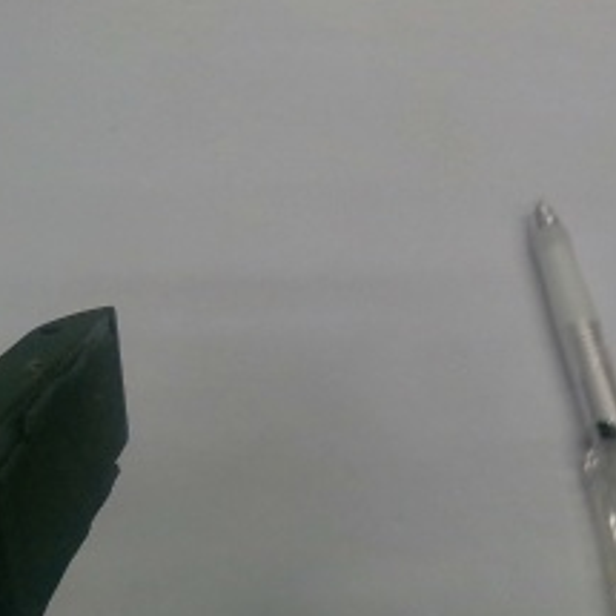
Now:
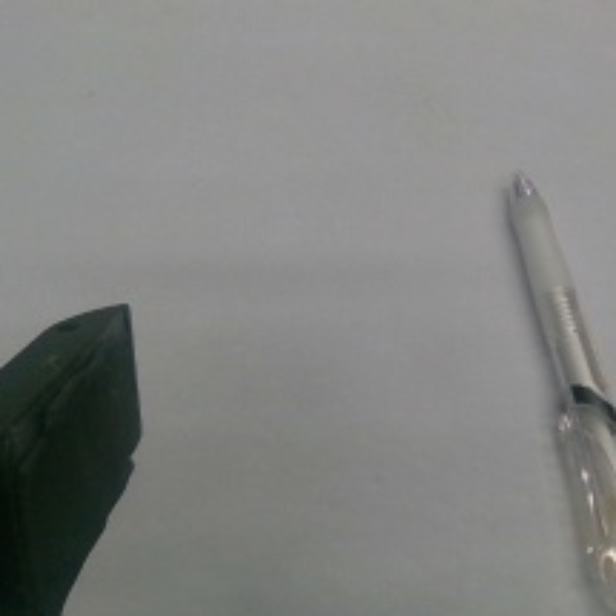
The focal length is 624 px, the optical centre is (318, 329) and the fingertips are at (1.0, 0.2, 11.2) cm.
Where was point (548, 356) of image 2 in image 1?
[572, 390]
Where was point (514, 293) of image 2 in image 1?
[535, 324]
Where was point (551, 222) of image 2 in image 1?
[573, 250]
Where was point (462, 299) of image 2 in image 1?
[482, 330]
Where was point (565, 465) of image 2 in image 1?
[592, 504]
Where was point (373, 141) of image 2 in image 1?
[390, 166]
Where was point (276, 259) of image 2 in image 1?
[289, 283]
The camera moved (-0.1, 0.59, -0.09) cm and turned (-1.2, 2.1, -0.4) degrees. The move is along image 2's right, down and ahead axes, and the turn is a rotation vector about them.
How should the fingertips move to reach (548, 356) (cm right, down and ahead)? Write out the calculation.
In image 1: (572, 390)
Lens distortion: small
With the camera's turn undone = (572, 390) rotated by (1.2, -2.1, 0.4) degrees = (545, 378)
Shift in y = 378 - 356 = 22 px
Pixels from centre = 378 - 329 = 49 px
Depth = (focal length · move down - pixels from centre · move ahead) / shift = (624 · 0.59 - 49 · (-0.09)) / 22 = (368.16 - (-4.41)) / 22 = 372.57 / 22 = 16.9 cm
Right of the camera = (x - centre x) · depth / focal length = (548 - 318) · 16.9 / 624 = 6.2 cm
Down from the camera = (y - centre y) · depth / focal length = (356 - 329) · 16.9 / 624 = 0.7 cm
From the fingertips = (right, down, depth) - fingertips = (6.2, 0.7, 16.9) - (1.0, 0.2, 11.2) = (5.2, 0.5, 5.7) cm
If I closed now, would that point be between the fingertips? no
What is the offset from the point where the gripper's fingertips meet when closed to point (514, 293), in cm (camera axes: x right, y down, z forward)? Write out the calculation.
In image 1: (535, 324)
Lens distortion: small
With the camera's turn undone = (535, 324) rotated by (1.2, -2.1, 0.4) degrees = (510, 312)
Shift in y = 312 - 293 = 19 px
Pixels from centre = 312 - 329 = -17 px
Depth = (focal length · move down - pixels from centre · move ahead) / shift = (624 · 0.59 - (-17) · (-0.09)) / 19 = (368.16 - 1.53) / 19 = 366.63 / 19 = 19.3 cm
Right of the camera = (x - centre x) · depth / focal length = (514 - 318) · 19.3 / 624 = 6.1 cm
Down from the camera = (y - centre y) · depth / focal length = (293 - 329) · 19.3 / 624 = -1.1 cm
From the fingertips = (right, down, depth) - fingertips = (6.1, -1.1, 19.3) - (1.0, 0.2, 11.2) = (5.1, -1.3, 8.1) cm
If I closed now, would that point be between the fingertips? no
